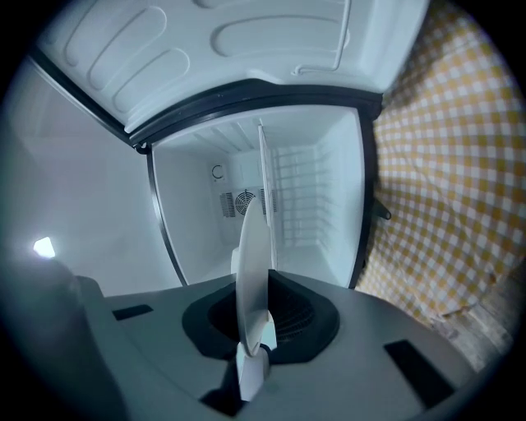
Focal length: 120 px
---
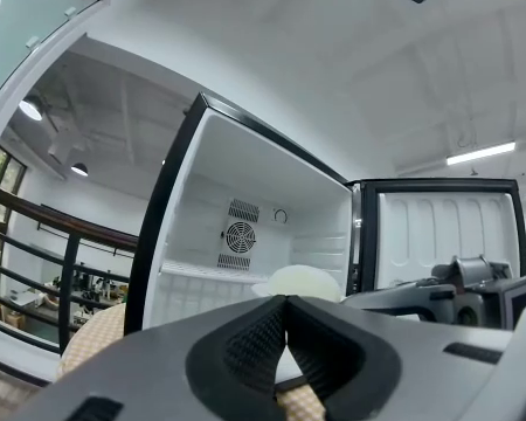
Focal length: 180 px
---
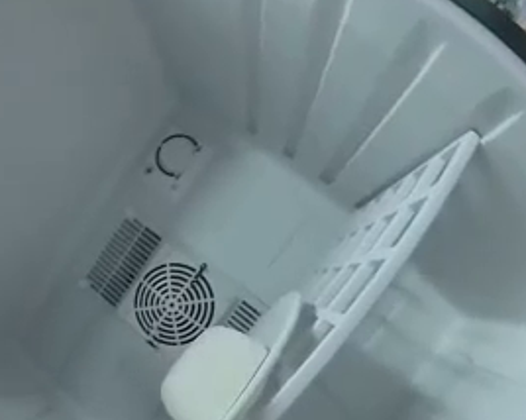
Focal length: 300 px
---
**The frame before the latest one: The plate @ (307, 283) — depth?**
7.2in

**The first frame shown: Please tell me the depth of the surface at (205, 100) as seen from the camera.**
4.9in

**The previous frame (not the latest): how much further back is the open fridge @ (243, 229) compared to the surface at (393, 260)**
6.1in

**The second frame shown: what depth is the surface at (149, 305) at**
6.9in

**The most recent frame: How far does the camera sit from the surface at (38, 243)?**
8.9in

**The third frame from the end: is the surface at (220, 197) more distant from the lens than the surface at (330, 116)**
Yes

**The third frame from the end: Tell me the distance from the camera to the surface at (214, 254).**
16.3in

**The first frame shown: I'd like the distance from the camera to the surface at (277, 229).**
17.2in

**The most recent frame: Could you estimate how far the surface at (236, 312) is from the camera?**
10.5in

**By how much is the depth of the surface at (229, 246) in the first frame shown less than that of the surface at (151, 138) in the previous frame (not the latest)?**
95.1in

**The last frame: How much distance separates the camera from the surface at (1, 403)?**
6.5in

